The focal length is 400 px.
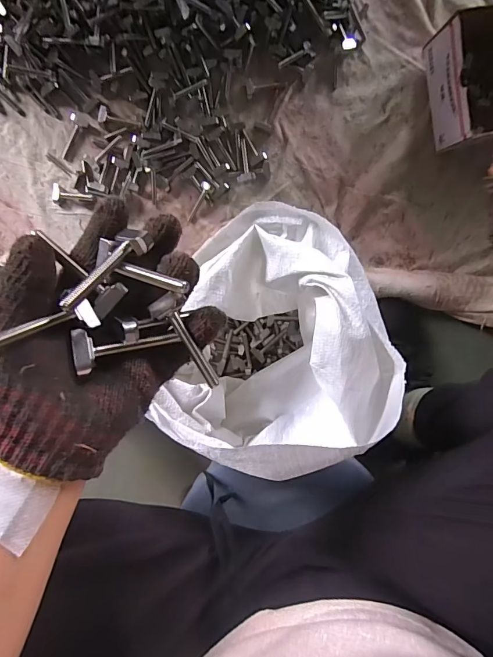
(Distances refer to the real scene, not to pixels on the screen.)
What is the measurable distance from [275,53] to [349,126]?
14.4 cm

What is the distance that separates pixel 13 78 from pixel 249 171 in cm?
34.6

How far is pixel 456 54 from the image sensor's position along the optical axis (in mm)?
501

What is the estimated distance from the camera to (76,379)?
216 mm

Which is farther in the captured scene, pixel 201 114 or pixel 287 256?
pixel 201 114

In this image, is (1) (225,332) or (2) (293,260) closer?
(2) (293,260)

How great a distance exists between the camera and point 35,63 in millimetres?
536

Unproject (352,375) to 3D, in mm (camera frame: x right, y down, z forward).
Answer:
(97, 43, 364)

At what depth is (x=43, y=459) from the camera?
7.97 inches

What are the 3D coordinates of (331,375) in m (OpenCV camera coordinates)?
(0.081, 0.045, 0.383)

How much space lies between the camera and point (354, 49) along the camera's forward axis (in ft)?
1.859

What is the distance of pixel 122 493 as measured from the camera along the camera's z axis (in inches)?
24.36

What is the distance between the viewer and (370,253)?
0.604 metres

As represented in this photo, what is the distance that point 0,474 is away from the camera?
0.666ft

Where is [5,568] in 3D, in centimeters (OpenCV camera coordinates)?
(-12.2, 12.2, 20.2)

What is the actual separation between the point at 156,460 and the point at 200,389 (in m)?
0.297

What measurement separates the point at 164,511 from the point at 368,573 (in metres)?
0.190

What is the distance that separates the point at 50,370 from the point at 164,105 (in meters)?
0.483

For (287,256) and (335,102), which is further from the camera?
(335,102)

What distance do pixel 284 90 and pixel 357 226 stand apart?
221 mm

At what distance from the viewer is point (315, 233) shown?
39.5 centimetres
